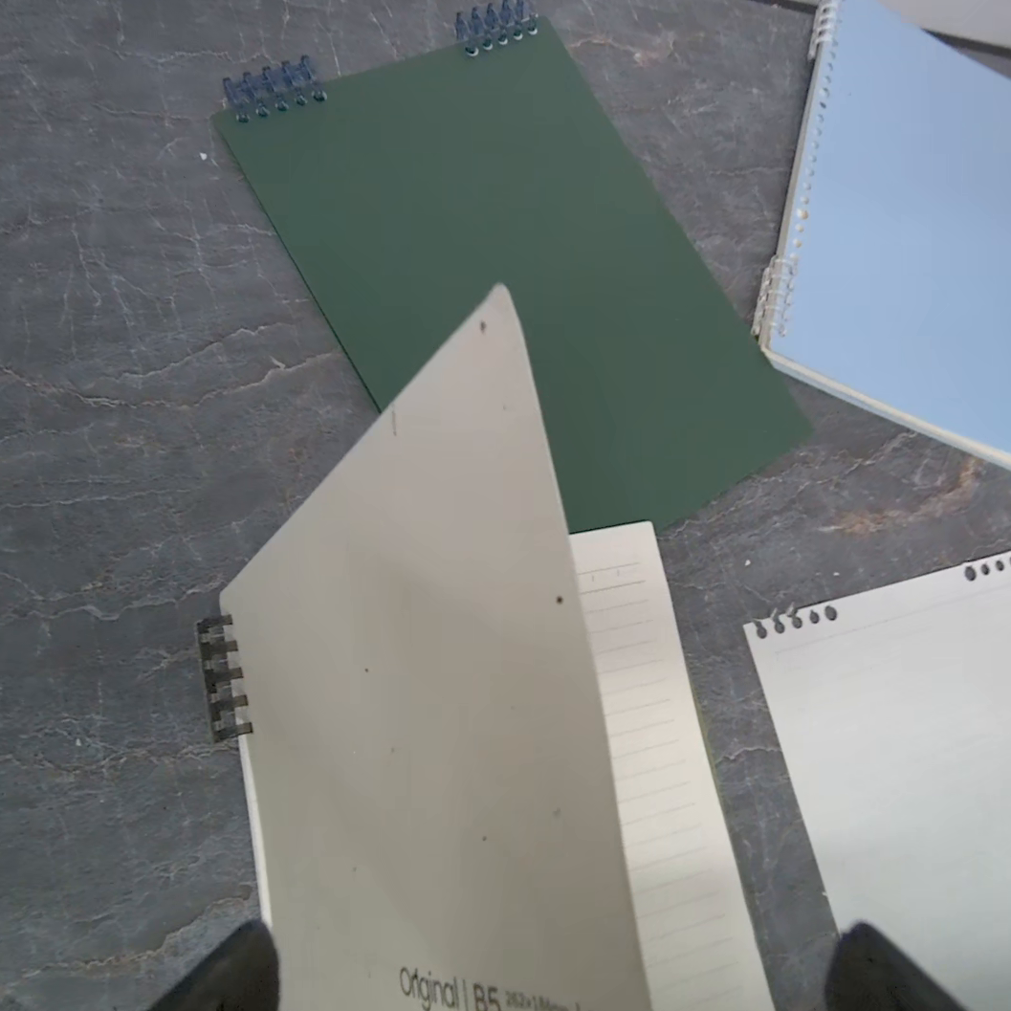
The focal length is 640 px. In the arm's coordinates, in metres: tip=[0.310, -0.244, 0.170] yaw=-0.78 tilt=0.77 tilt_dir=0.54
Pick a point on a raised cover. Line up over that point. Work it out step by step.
Raised cover: at (440, 747)
Going straight down, the gripper lands at: (458, 835)
Offset right in the image ≈ -0.016 m
Offset up in the image ≈ 0.028 m
Image right, in the arm's axes = (cos(yaw), sin(yaw)) = (cos(-0.78), sin(-0.78)) = (0.711, -0.703)
Image up, in the arm's axes = (-sin(yaw), cos(yaw)) = (0.703, 0.711)
Move = offset right × image right + offset up × image up = -0.016 × (0.711, -0.703) + 0.028 × (0.703, 0.711) = (0.008, 0.031) m
Target = tip + move = (0.310, -0.244) + (0.008, 0.031) = (0.318, -0.213) m
Length of the move = √(0.008² + 0.031²) = 0.032 m
Lined up before moving (within 0.02 m)? 0.032 ≥ 0.02, so no
